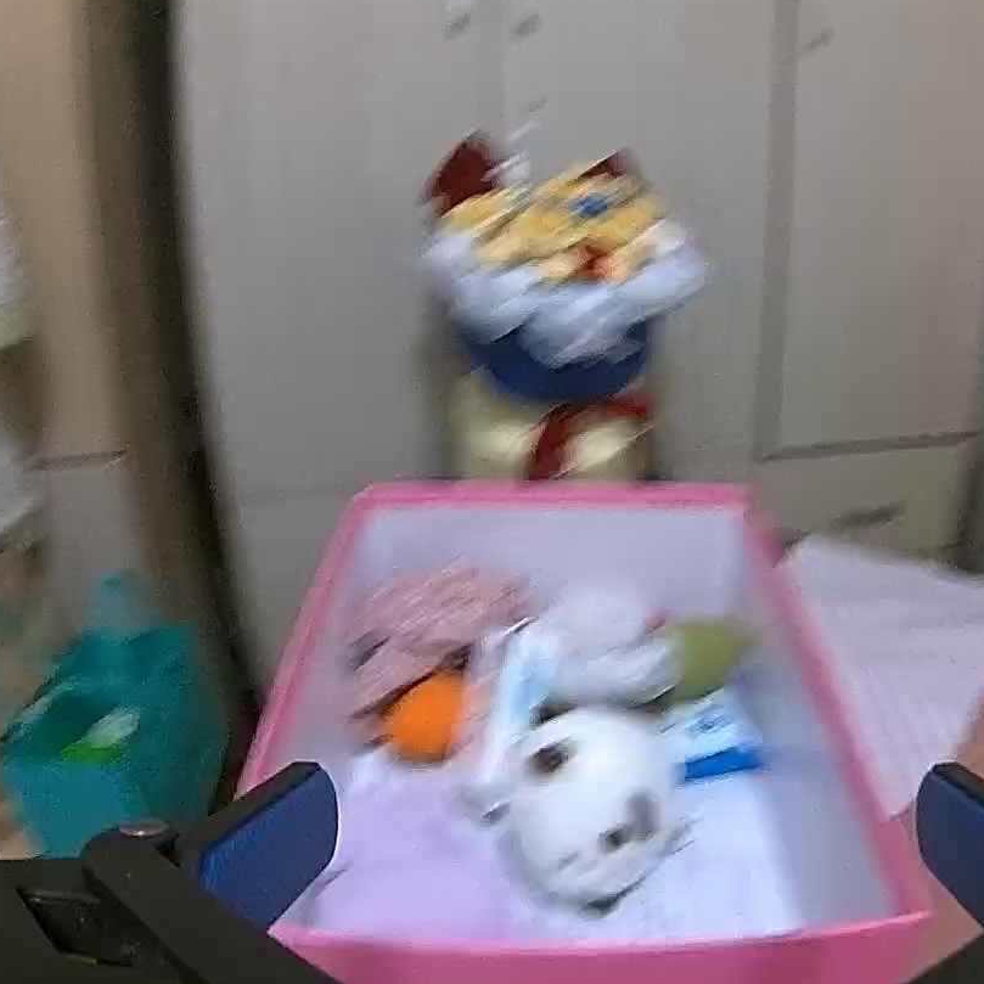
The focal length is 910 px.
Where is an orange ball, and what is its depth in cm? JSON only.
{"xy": [421, 723], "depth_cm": 41.7}
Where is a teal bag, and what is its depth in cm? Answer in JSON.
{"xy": [123, 734], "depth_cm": 92.3}
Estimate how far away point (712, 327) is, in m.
1.114
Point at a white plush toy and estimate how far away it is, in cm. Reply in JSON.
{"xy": [590, 805], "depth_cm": 33.6}
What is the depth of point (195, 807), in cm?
100.6
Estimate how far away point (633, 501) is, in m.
0.474
